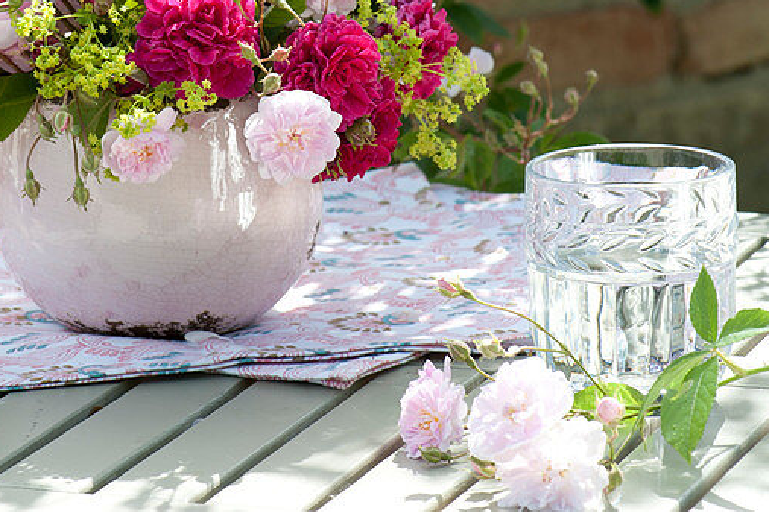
Question: Estimate the distance between the camera and the table slat near (222, 444).
1: 130 centimetres 2: 65 centimetres 3: 260 centimetres 4: 32 centimetres
Answer: 1

Question: From the camera, how far is the bouquet of roses near (180, 8)?
1: 62 centimetres 2: 91 centimetres 3: 42 centimetres 4: 133 centimetres
Answer: 4

Question: Between the table slat near (222, 444) and the bouquet of roses near (180, 8), what's the distance?
1: 33 centimetres 2: 18 centimetres
Answer: 2

Question: What's the z-distance of the floral fabric mat near (26, 347) from the camera?
1: 554 centimetres 2: 141 centimetres 3: 279 centimetres
Answer: 2

